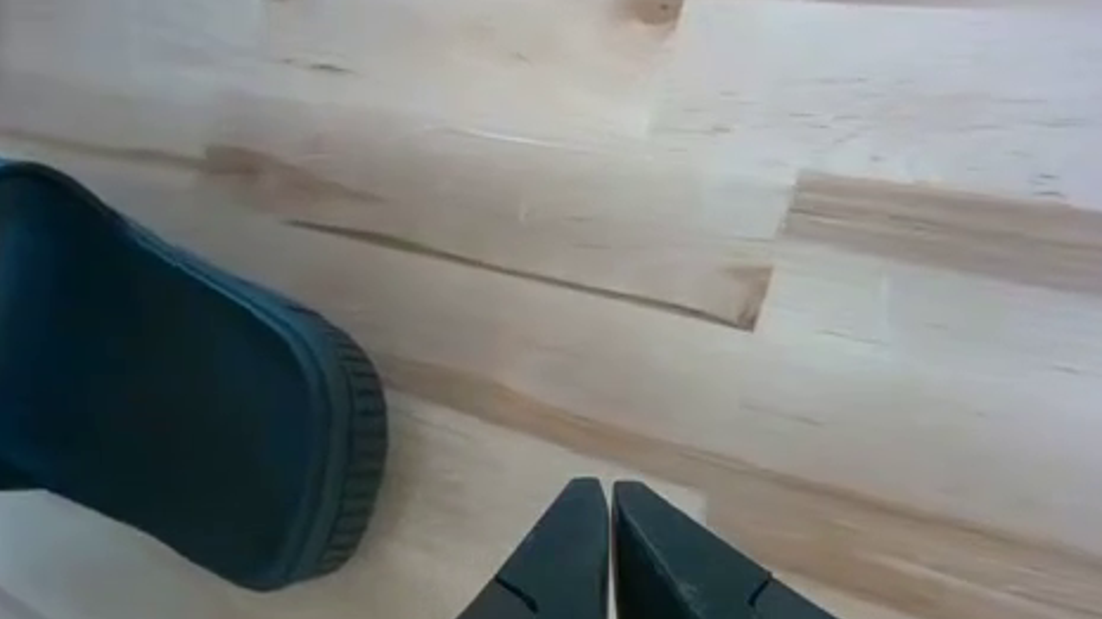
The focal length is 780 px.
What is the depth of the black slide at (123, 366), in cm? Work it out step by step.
Physical size ≈ 9.3 cm
Endpoints: (75, 499), (167, 245)
Size in pixels = √((167 - 75)² + (499 - 245)²) = 270 px
Depth = focal length · physical size / size in pixels = 780 · 9.3 / 270 = 26.9 cm
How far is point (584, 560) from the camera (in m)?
0.079
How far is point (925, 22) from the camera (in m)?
0.190
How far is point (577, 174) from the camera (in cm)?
22.6
